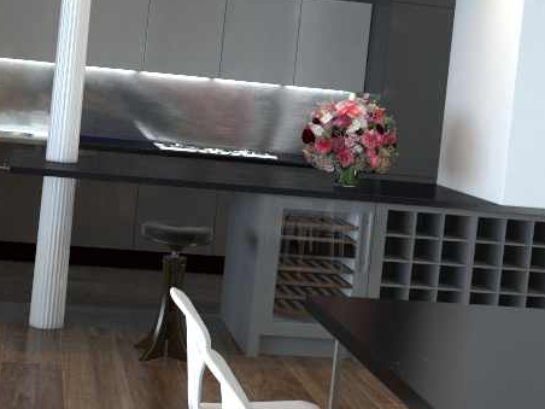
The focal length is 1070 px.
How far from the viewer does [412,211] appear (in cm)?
605

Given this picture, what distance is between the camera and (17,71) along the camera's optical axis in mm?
8335

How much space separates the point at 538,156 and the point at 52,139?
272 centimetres

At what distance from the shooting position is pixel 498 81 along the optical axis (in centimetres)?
618

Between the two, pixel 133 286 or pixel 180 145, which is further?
pixel 180 145

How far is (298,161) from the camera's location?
322 inches

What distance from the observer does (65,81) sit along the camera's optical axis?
5.85 meters

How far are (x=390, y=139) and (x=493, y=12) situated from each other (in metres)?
0.99

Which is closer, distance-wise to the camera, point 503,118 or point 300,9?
point 503,118

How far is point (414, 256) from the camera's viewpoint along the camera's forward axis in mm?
6218

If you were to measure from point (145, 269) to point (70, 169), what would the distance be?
2541 millimetres

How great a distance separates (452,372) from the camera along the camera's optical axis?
10.3 feet

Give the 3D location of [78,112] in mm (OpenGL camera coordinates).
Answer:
(-1085, 512, -5927)

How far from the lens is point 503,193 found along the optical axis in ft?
19.9

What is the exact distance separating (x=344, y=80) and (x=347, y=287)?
293 centimetres

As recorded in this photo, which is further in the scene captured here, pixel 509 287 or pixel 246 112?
pixel 246 112

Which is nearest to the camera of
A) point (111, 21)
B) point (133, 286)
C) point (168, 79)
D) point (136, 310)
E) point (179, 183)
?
point (179, 183)

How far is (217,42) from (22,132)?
168cm

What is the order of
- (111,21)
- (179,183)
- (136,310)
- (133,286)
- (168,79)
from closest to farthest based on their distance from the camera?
(179,183), (136,310), (133,286), (111,21), (168,79)

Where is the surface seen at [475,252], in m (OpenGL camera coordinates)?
(1.20, -0.28, -6.44)

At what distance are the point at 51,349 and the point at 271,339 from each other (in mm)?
1215

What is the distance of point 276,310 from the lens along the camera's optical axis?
5917 millimetres

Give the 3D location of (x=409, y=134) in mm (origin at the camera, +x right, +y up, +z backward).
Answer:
(1050, 541, -8275)
